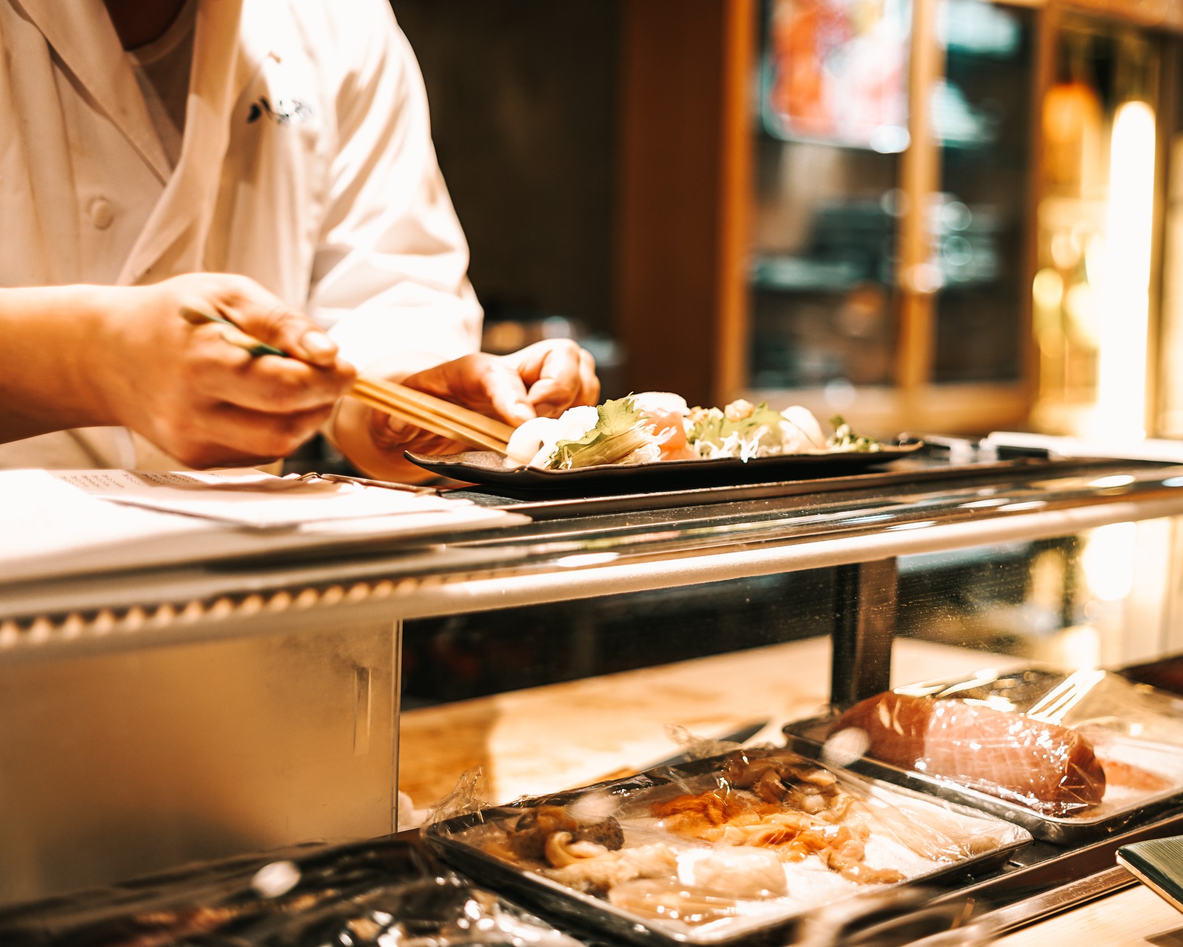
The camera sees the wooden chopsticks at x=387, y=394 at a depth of 38.0 inches.
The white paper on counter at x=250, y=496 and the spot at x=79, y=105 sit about 23.4 inches from each other.
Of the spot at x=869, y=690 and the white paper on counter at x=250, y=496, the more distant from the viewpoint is the spot at x=869, y=690.
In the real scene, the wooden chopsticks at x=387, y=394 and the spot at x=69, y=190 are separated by 22.3 inches, point to point.
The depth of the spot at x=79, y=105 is 55.1 inches.
